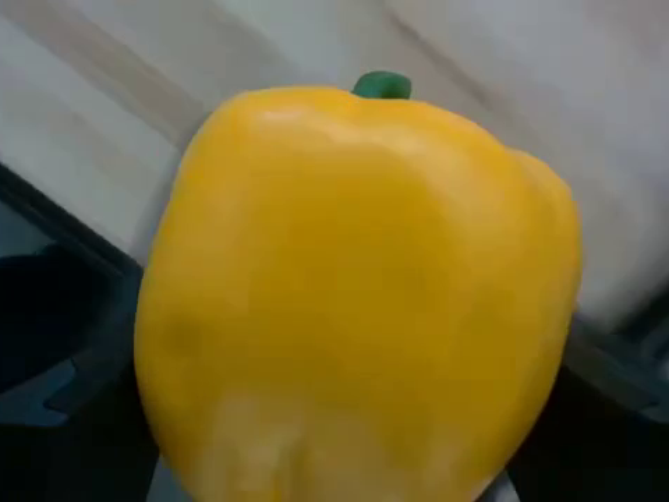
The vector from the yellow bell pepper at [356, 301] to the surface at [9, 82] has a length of 27.3 cm.
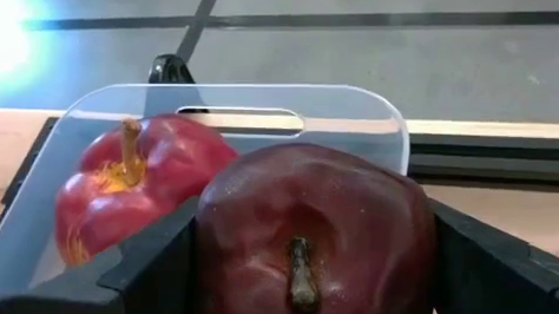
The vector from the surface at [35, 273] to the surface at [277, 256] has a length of 19.0 cm.
